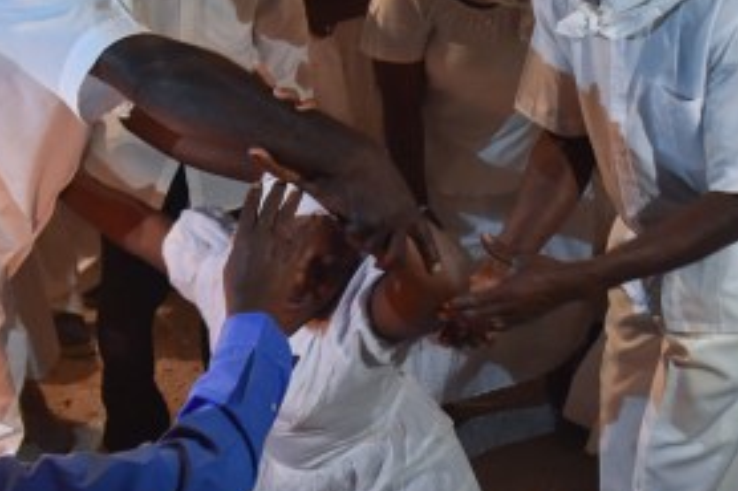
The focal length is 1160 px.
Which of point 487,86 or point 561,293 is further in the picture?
point 487,86

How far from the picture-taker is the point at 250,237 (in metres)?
1.94

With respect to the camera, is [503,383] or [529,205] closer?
[529,205]

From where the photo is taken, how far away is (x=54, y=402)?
468 cm

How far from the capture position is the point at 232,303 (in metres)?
1.92

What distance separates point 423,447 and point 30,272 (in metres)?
2.06

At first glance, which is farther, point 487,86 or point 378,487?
point 487,86

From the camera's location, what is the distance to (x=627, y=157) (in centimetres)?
289

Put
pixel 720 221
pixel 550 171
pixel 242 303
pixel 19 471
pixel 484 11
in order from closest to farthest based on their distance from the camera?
pixel 19 471 < pixel 242 303 < pixel 720 221 < pixel 550 171 < pixel 484 11

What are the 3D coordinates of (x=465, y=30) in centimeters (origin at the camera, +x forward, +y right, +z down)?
(447, 37, -82)

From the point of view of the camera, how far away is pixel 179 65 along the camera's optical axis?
2.04m

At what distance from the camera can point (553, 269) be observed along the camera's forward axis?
8.82ft

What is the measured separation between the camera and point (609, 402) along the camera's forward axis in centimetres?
335

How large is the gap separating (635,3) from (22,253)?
1.70 metres

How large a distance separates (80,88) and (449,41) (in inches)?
100

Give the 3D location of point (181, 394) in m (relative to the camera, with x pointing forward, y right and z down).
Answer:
(4.71, -0.76, 0.61)

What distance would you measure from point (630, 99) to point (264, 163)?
1.15m

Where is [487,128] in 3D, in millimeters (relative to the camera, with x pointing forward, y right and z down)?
(4610, 463, -460)

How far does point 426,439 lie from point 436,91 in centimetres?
197

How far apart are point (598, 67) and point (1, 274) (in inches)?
64.0

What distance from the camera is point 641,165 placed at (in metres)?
2.86

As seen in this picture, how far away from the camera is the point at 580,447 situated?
437 centimetres

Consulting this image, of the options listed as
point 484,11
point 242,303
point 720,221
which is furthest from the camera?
point 484,11
